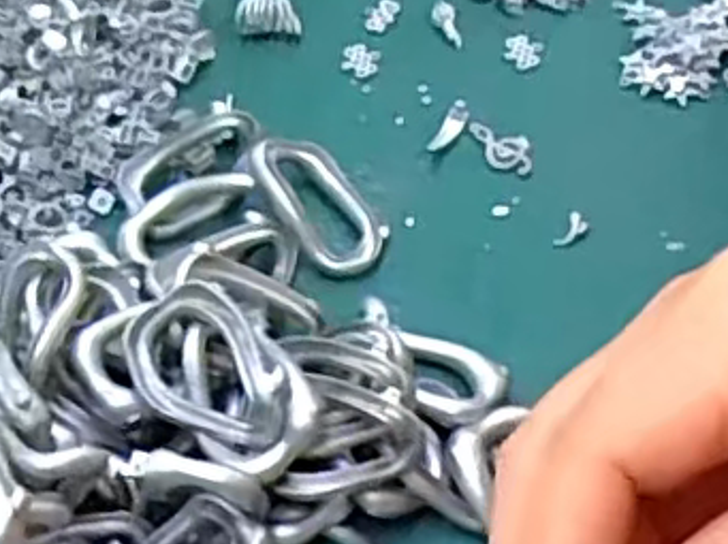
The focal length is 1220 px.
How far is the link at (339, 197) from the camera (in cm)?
35.0
